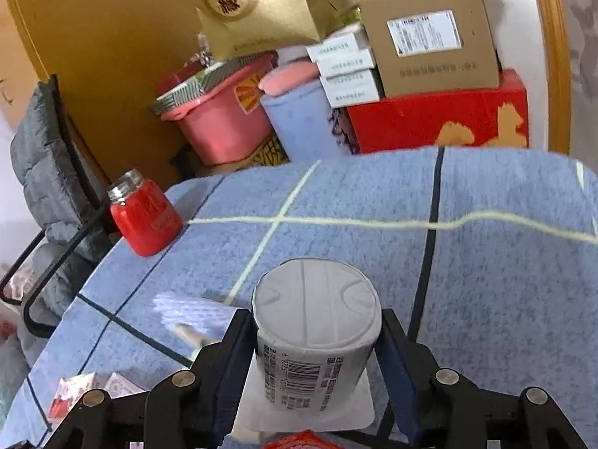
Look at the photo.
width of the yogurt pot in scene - 4.1 cm
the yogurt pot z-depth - 10.5 cm
